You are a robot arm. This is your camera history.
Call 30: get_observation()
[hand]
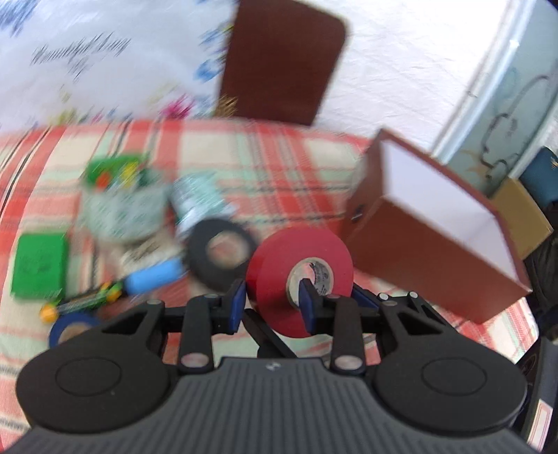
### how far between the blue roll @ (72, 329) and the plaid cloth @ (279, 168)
30.6cm

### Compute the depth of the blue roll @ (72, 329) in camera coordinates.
14.3cm

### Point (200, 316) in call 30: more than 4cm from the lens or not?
yes

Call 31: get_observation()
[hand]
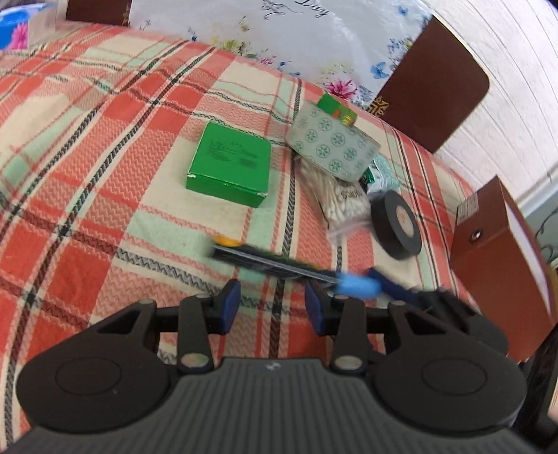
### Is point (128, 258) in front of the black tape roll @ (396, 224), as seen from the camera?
yes

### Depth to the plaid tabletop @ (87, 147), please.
15.8cm

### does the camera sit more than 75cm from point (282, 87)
no

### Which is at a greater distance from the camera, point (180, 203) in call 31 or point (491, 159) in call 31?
point (491, 159) in call 31

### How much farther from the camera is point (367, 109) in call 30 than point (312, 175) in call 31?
28.8cm

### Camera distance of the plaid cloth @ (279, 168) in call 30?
35.0cm

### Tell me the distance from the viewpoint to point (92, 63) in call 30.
25.4cm

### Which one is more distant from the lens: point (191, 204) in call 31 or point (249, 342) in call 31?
point (191, 204) in call 31

